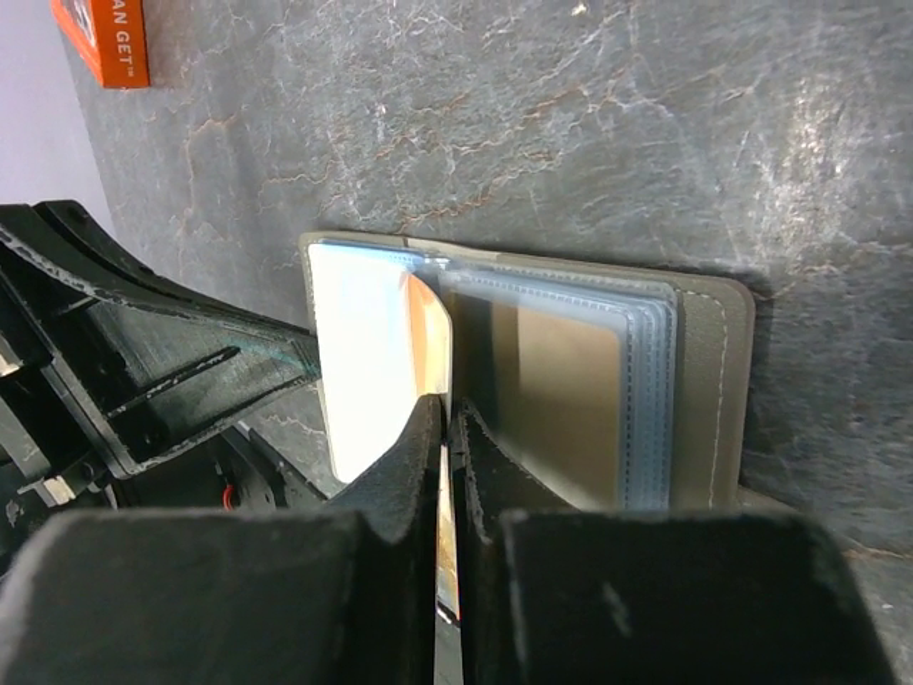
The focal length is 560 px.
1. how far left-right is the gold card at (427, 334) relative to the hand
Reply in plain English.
It comes to 0.5 cm to the left.
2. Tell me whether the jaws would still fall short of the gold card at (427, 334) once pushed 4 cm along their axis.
No
